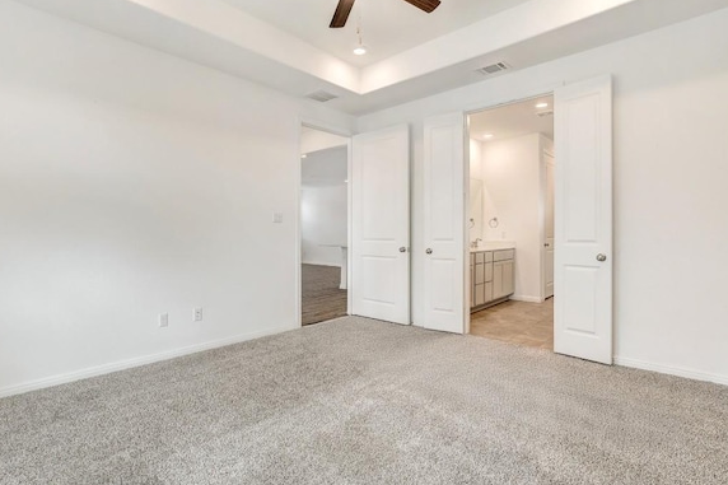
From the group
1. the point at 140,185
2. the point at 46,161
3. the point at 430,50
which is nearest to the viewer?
the point at 46,161

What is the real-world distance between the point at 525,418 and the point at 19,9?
4.18 metres

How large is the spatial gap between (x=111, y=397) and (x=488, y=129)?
561 cm

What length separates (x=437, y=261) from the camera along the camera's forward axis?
414cm

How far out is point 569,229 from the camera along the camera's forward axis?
326cm

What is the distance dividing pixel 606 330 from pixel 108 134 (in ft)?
14.0

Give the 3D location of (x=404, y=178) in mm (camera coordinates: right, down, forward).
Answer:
(466, -750, 4348)

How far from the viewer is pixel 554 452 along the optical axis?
184 cm

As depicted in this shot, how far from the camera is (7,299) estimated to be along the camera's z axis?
240cm

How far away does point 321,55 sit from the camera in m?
3.69

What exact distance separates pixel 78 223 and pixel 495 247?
5202mm

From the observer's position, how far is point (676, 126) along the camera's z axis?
2845 millimetres

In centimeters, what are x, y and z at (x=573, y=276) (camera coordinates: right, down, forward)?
(180, 29, 325)

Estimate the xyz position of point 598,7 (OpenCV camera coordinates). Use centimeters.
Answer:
(166, -167, 264)

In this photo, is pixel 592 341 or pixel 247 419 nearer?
pixel 247 419

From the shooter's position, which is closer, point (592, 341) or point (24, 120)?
point (24, 120)

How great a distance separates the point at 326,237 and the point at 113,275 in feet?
30.4

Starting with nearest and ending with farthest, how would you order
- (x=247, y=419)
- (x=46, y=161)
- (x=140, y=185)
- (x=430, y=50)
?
(x=247, y=419), (x=46, y=161), (x=140, y=185), (x=430, y=50)

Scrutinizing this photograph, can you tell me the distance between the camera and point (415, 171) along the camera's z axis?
14.3 feet

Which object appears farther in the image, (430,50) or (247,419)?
(430,50)

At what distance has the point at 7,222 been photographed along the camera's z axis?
2.40 metres

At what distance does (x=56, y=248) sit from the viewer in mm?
2590

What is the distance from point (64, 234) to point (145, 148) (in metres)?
0.90
